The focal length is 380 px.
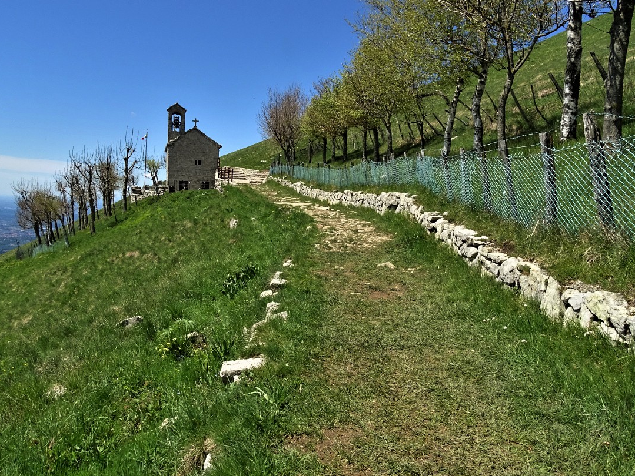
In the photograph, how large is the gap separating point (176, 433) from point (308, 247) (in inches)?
280

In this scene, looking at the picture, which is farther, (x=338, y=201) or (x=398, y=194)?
(x=338, y=201)

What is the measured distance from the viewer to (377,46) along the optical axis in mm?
20741

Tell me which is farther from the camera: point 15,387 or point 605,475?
point 15,387

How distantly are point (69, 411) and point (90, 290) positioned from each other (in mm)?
14603

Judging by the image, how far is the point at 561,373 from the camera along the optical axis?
406 cm

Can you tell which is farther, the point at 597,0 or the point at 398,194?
the point at 398,194

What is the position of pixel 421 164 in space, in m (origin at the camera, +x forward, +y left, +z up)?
(14.75, -3.96, 2.86)

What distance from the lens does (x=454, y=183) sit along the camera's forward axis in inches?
453

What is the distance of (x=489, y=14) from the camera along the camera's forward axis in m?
10.5

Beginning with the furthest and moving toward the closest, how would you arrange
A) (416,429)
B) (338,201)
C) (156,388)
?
1. (338,201)
2. (156,388)
3. (416,429)

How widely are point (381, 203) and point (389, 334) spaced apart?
10776 mm

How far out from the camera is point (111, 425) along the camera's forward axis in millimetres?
4995

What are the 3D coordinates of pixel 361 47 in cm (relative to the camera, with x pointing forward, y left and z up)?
(2208, -255, 1128)

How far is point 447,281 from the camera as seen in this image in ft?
23.9

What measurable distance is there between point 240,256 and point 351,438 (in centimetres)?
884

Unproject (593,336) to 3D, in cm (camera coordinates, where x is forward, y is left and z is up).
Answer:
(441, -305, -108)

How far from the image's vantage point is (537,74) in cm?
2946

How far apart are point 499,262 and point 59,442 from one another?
7.07 metres

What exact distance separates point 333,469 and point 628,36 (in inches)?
339

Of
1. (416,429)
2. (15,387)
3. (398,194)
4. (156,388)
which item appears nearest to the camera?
(416,429)

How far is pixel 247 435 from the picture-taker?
3.60 meters

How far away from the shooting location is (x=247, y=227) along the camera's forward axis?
56.9ft
